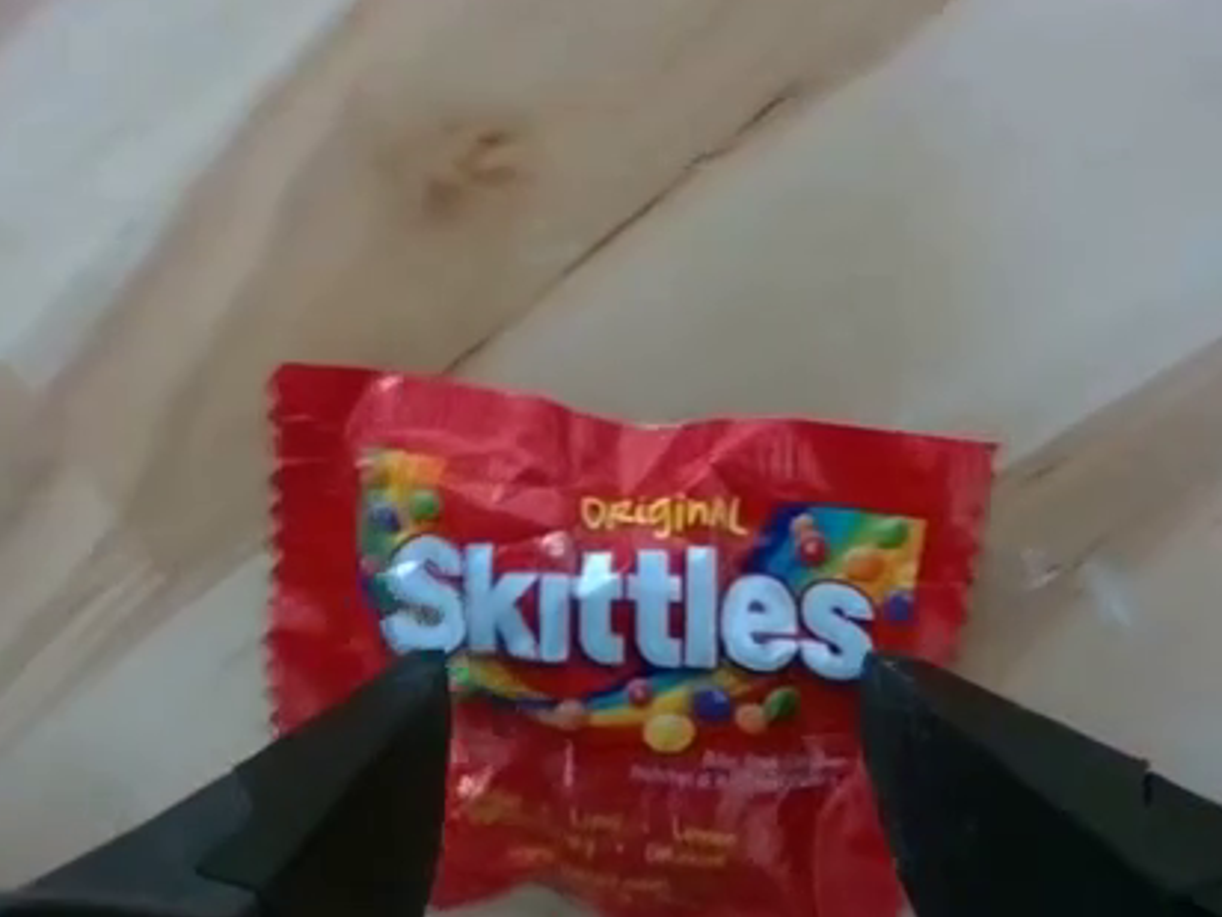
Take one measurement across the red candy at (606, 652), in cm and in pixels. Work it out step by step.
True size ≈ 5.8 cm
Opposite edges: (578, 896), (632, 427)
Apparent size = sqrt((632 - 578)^2 + (896 - 427)^2) = 472 px
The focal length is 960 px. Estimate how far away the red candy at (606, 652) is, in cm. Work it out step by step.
Depth = focal length * true size / apparent size = 960 * 5.8 / 472 = 11.8 cm
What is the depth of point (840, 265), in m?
0.10
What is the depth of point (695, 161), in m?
0.10
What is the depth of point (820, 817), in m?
0.11
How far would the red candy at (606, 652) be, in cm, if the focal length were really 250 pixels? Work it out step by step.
Depth = focal length * true size / apparent size = 250 * 5.8 / 472 = 3.1 cm
